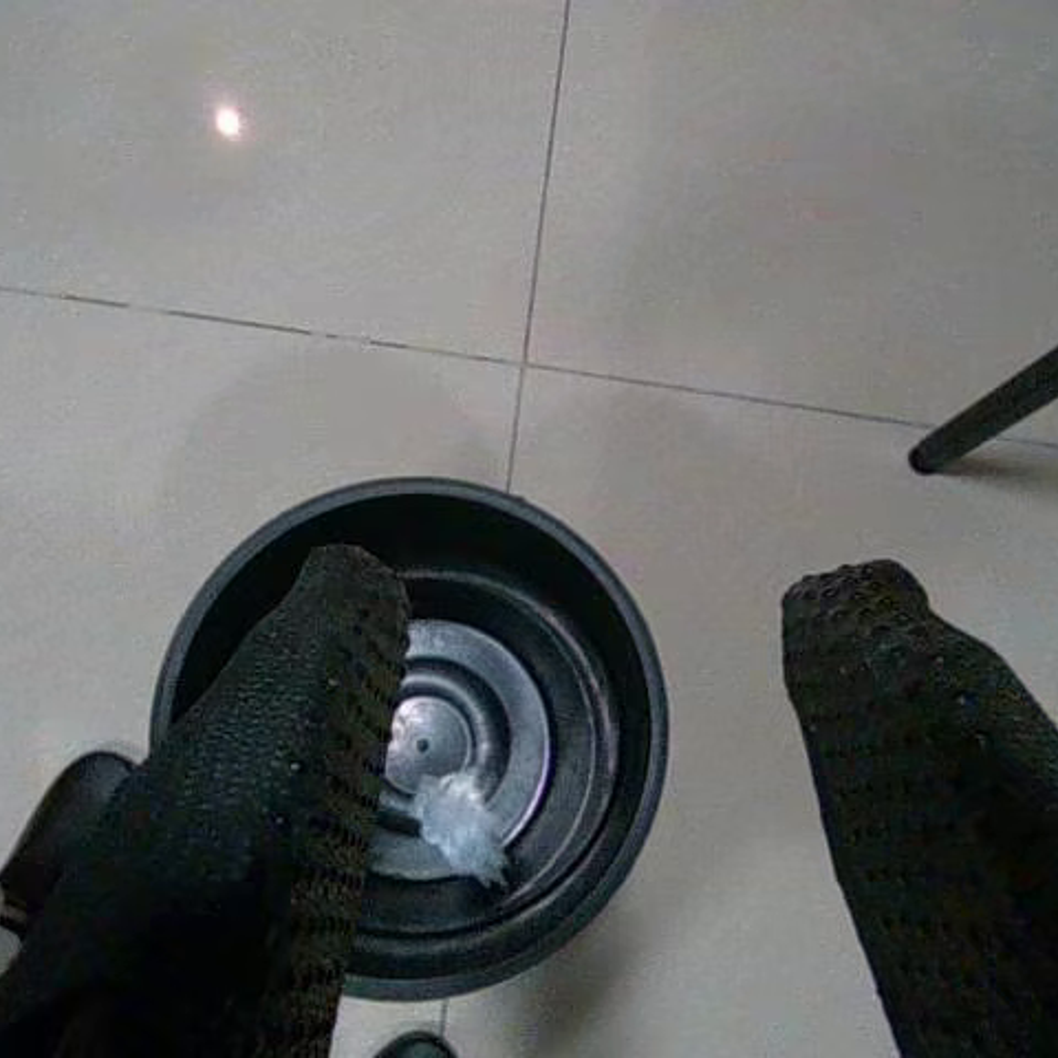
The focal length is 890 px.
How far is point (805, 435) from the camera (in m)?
0.709
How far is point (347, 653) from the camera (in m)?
0.078
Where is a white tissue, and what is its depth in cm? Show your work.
Position in the image: (457, 821)
Endpoints: (442, 780), (475, 876)
Size in pixels = sqrt((475 - 442)^2 + (876 - 780)^2) = 102 px
True size ≈ 6.6 cm
Depth = focal length * true size / size in pixels = 890 * 6.6 / 102 = 57.6 cm
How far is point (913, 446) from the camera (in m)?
0.717
